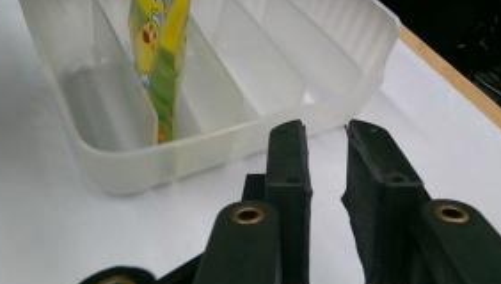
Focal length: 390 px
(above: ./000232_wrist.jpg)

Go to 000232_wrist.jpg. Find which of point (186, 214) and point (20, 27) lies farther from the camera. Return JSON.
{"result": "point (20, 27)"}
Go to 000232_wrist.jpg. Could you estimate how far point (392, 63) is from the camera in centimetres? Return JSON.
{"result_cm": 41.0}
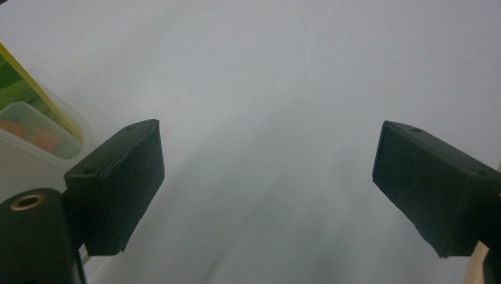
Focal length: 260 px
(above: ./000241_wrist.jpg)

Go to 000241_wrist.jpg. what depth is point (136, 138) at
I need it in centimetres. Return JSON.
{"result_cm": 8.6}
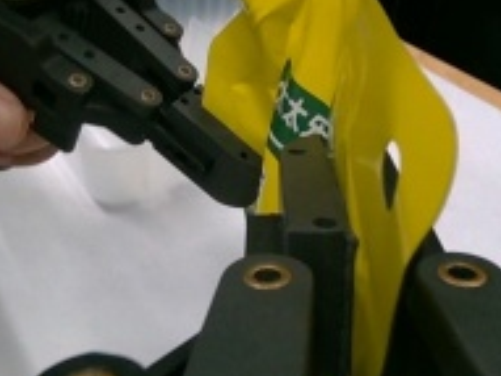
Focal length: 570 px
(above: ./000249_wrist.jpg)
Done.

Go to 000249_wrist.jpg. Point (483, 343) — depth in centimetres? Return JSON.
{"result_cm": 5.8}
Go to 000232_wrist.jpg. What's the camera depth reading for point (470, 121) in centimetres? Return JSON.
{"result_cm": 36.8}
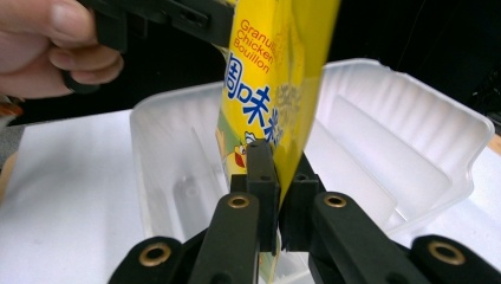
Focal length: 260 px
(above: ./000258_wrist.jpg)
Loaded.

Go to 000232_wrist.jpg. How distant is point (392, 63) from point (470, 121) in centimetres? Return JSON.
{"result_cm": 10.3}
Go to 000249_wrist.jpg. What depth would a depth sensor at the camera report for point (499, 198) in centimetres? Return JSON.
{"result_cm": 40.8}
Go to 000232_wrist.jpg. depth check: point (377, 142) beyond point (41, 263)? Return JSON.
{"result": false}
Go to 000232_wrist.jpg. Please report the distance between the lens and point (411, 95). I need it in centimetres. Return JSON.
{"result_cm": 37.7}
